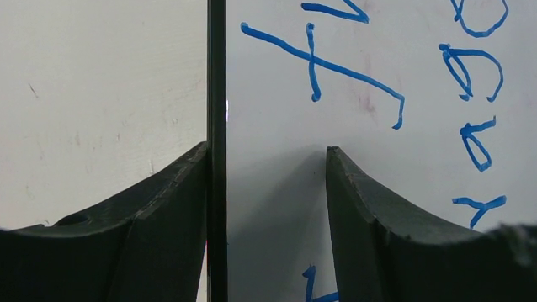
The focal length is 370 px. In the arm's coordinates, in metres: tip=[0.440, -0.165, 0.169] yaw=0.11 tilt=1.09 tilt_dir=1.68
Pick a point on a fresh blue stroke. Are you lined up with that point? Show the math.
Fresh blue stroke: pixel (306, 55)
Where the gripper would land if lowered straight down: (269, 152)
Gap right in the image ≈ 0.017 m
Gap up in the image ≈ 0.044 m
Image right, in the arm's axes = (cos(yaw), sin(yaw)) = (cos(0.11), sin(0.11)) = (0.994, 0.110)
Image up, in the arm's axes = (-sin(yaw), cos(yaw)) = (-0.110, 0.994)
Move = gap right × image right + gap up × image up = 0.017 × (0.994, 0.110) + 0.044 × (-0.110, 0.994) = (0.012, 0.046) m
Goal = tip + move = (0.440, -0.165) + (0.012, 0.046) = (0.452, -0.119) m
Distance to move = √(0.012² + 0.046²) = 0.048 m
Lined up (within 0.02 m)? 0.048 ≥ 0.02, so no
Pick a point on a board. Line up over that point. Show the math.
Board: pixel (398, 52)
Where the gripper would land if lowered straight down: (269, 152)
Gap right in the image ≈ 0.066 m
Gap up in the image ≈ 0.055 m
Image right, in the arm's axes = (cos(yaw), sin(yaw)) = (cos(0.11), sin(0.11)) = (0.994, 0.110)
Image up, in the arm's axes = (-sin(yaw), cos(yaw)) = (-0.110, 0.994)
Move = gap right × image right + gap up × image up = 0.066 × (0.994, 0.110) + 0.055 × (-0.110, 0.994) = (0.060, 0.062) m
Goal = tip + move = (0.440, -0.165) + (0.060, 0.062) = (0.500, -0.103) m
Distance to move = √(0.060² + 0.062²) = 0.086 m
Lined up already (within 0.02 m)? 0.086 ≥ 0.02, so no
